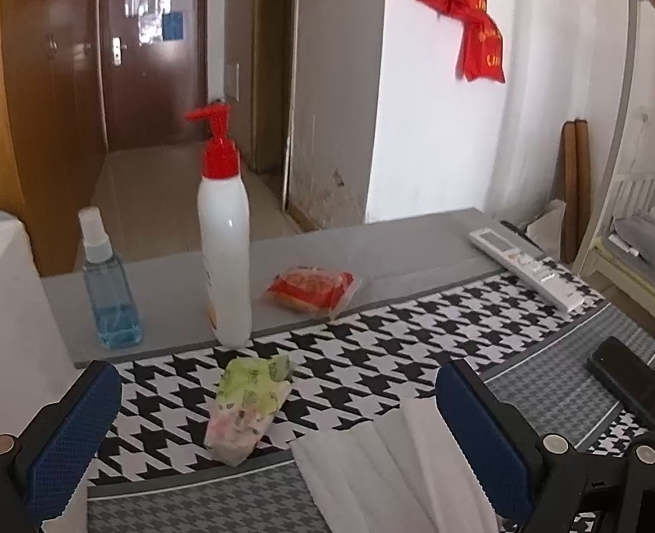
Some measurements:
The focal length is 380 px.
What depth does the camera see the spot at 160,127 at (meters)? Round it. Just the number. 3.2
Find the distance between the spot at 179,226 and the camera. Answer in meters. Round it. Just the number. 2.0
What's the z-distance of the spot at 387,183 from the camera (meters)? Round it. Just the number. 1.5
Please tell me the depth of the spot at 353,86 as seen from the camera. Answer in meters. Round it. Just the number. 1.4
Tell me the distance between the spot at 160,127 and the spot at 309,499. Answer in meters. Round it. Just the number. 3.7
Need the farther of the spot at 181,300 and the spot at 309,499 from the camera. spot at 181,300
